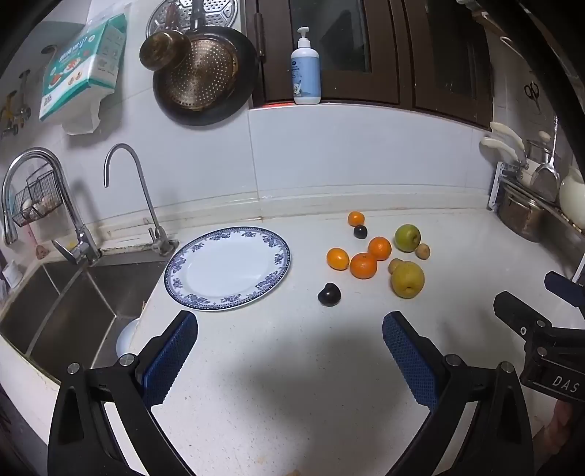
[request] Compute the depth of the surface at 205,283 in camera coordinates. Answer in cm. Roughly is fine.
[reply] approximately 33 centimeters
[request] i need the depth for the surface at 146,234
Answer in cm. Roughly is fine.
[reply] approximately 50 centimeters
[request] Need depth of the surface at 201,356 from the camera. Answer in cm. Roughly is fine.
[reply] approximately 23 centimeters
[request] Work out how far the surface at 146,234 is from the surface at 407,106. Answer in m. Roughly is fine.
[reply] approximately 0.76 meters
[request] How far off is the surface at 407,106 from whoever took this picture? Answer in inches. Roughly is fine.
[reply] approximately 17 inches
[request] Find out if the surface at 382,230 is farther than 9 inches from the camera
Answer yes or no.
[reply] yes
